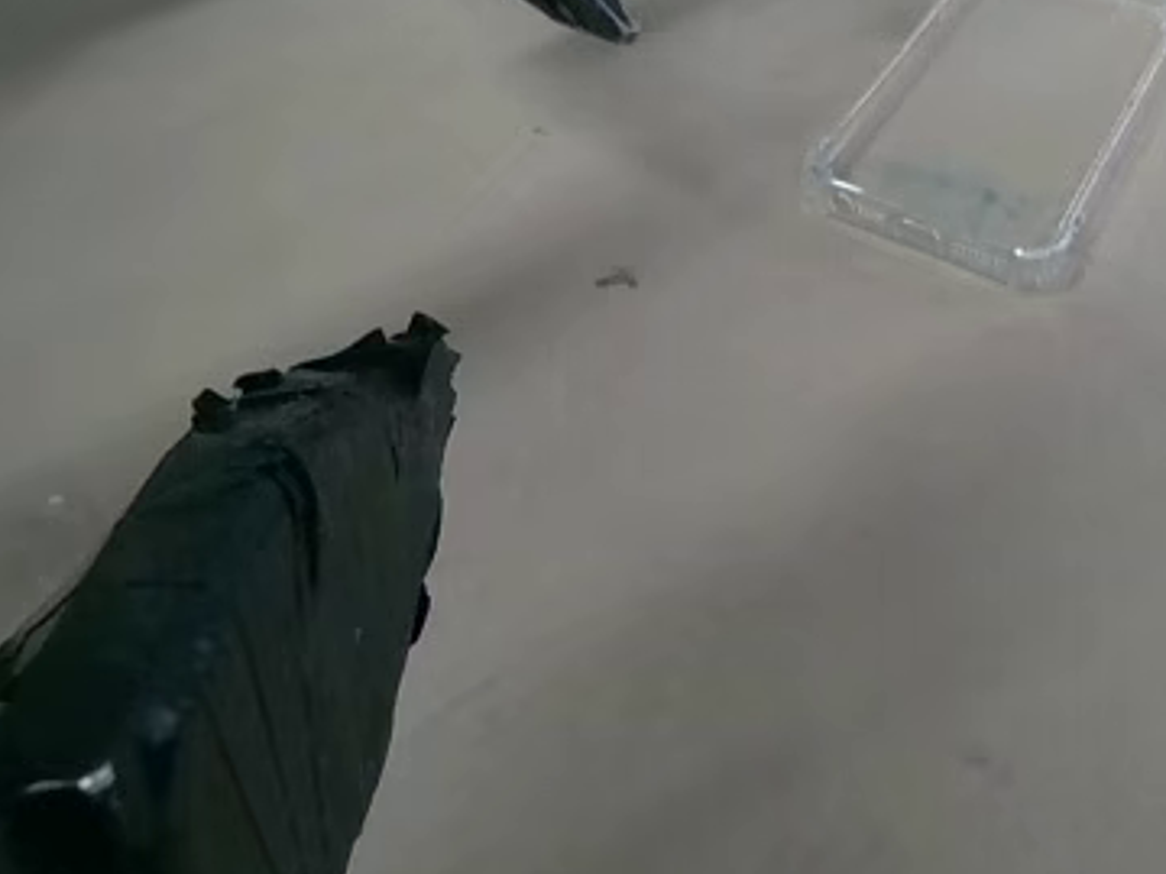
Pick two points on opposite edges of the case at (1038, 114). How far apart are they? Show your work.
Real span ≈ 6.1 cm
Edges: (900, 48), (1128, 157)
Span in pixels = √((1128 - 900)² + (157 - 48)²) = 253 px
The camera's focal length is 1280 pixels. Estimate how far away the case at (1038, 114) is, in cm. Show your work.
Distance from the camera = focal length · real span / span in pixels = 1280 · 6.1 / 253 = 30.9 cm
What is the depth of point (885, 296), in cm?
25.8
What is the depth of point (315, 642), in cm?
7.3
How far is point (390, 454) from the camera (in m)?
0.087
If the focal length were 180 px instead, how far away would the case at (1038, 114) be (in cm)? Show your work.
Distance from the camera = focal length · real span / span in pixels = 180 · 6.1 / 253 = 4.3 cm
